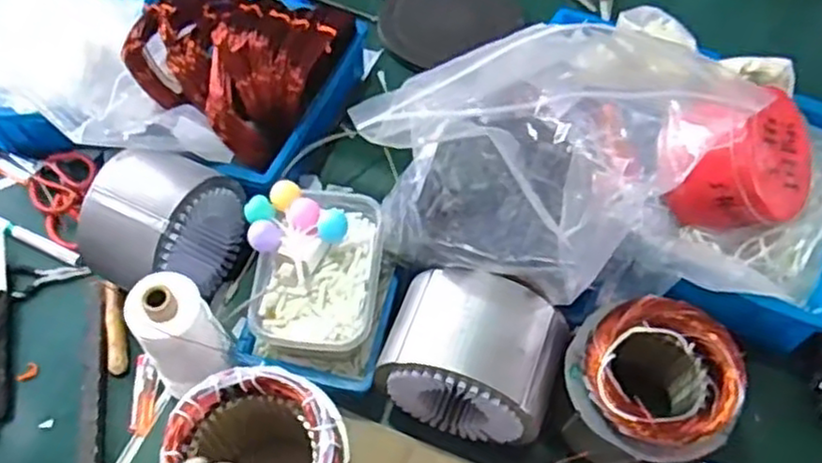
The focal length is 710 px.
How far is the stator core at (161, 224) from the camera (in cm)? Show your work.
Edges: (76, 226), (246, 226)
Physical size ≈ 18.6 cm
Size in the image = 246 - 76 = 170 px
Distance from the camera = focal length * physical size / size in the image = 710 * 18.6 / 170 = 77.7 cm
